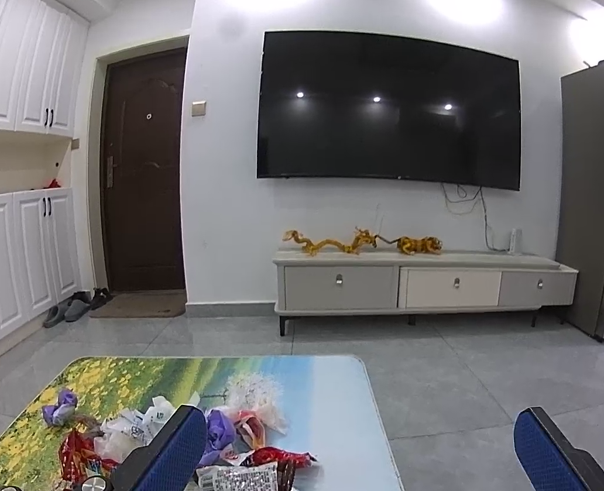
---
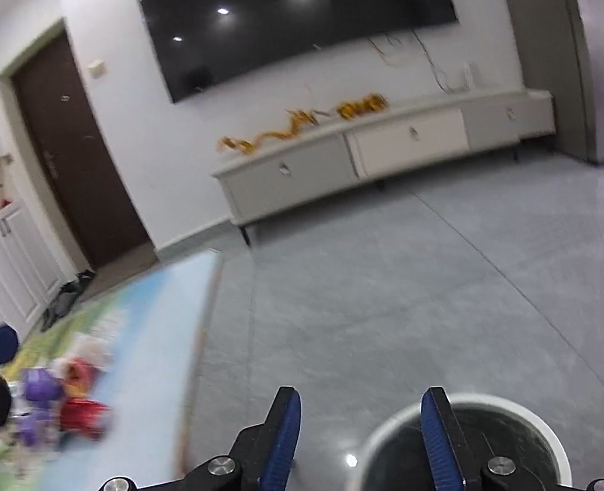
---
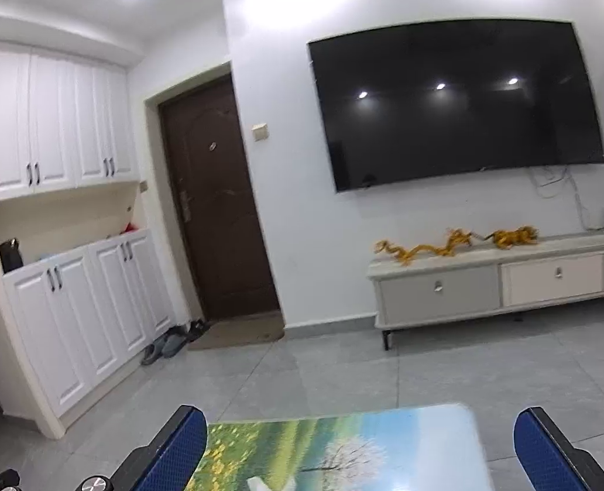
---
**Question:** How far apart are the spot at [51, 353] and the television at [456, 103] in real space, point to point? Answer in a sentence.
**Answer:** As the crow flies, the spot at [51, 353] to the television at [456, 103] is 8.5 feet.

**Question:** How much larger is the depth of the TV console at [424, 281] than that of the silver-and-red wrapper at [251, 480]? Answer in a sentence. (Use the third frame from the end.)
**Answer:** The distance from the camera to the TV console at [424, 281] exceeds that to the silver-and-red wrapper at [251, 480] by 5.0 feet.

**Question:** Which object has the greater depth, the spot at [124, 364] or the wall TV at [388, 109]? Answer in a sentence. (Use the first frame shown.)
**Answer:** Measured from the camera, the farther of the spot at [124, 364] and the wall TV at [388, 109] is the wall TV at [388, 109].

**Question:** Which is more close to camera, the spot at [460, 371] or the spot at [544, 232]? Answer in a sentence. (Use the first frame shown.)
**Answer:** Between the spot at [460, 371] and the spot at [544, 232], the lens is nearest to the spot at [460, 371].

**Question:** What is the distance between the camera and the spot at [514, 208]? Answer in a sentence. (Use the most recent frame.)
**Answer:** Measured from the camera, the spot at [514, 208] is 5.6 feet away.

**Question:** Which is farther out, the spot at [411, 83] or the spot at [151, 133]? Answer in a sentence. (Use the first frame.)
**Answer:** Of the spot at [411, 83] and the spot at [151, 133], the more remote from the camera is the spot at [151, 133].

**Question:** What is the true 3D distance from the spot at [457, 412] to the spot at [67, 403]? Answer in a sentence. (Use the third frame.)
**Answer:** Going straight from the spot at [457, 412] to the spot at [67, 403] covers 7.0 feet.

